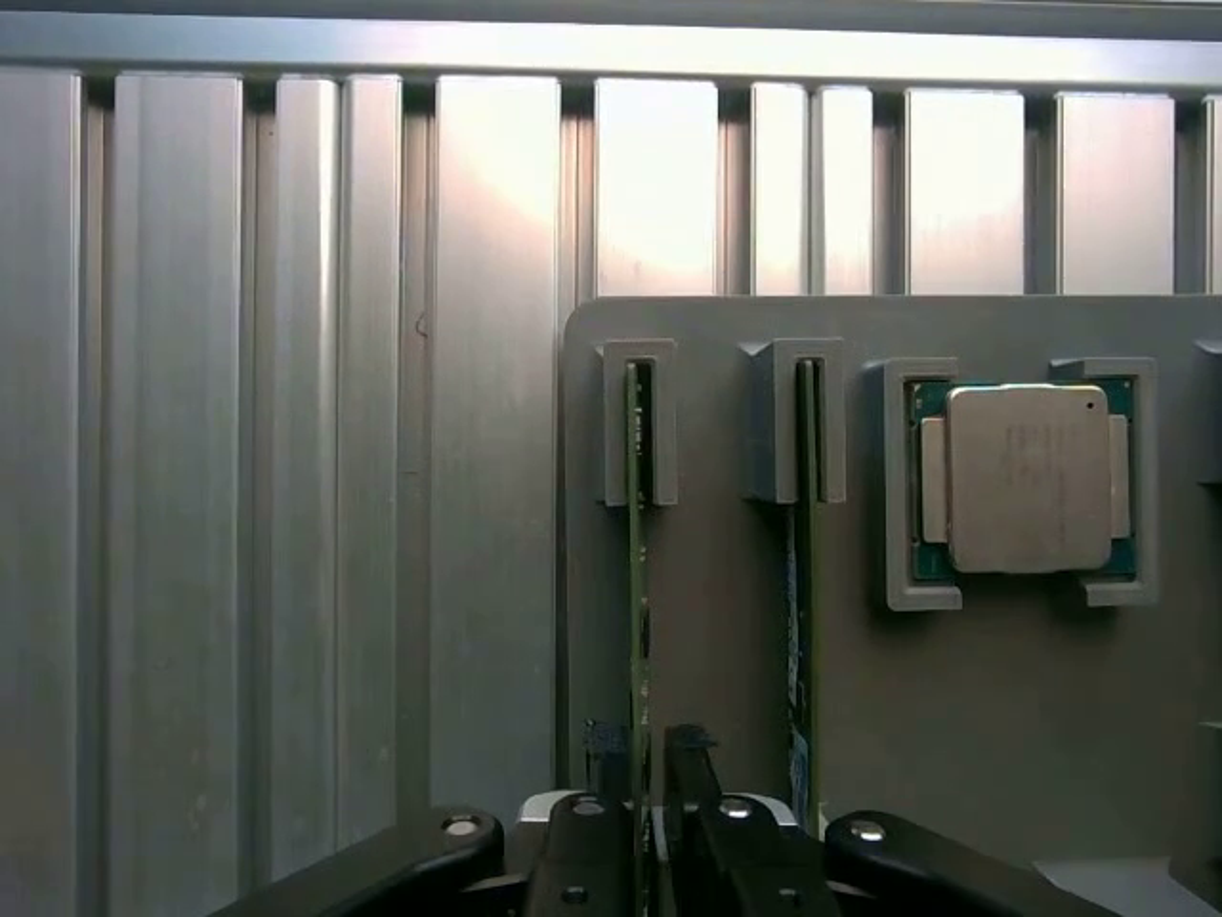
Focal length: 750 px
How wide must the gripper open to fit around the square silver processor?

3.8 cm.

Need depth of the square silver processor from the camera.

17.0 cm.

